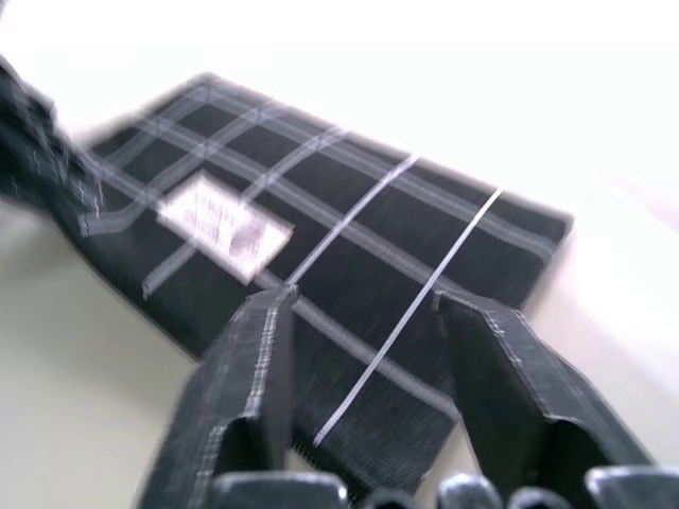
depth from camera for the spot at (236,288)
Measure in mm. No need to be exact.
166 millimeters.
Tell me the distance from the camera to the spot at (155,243). Measure in mm. No need to be exact.
185 millimeters.
How far does the spot at (300,261) lie from the point of view of this shot (mm)? No need to be exact.
173 millimeters.
Give me the direct distance from the spot at (381,374) to the spot at (300,261). Measure in mm. No need to be exact.
57 millimeters.
Which is farther out, the spot at (494,351) or the spot at (363,250)?
The spot at (363,250).
What distance is the spot at (381,374) from the camera at (mm)? No need to be exact.
144 millimeters.
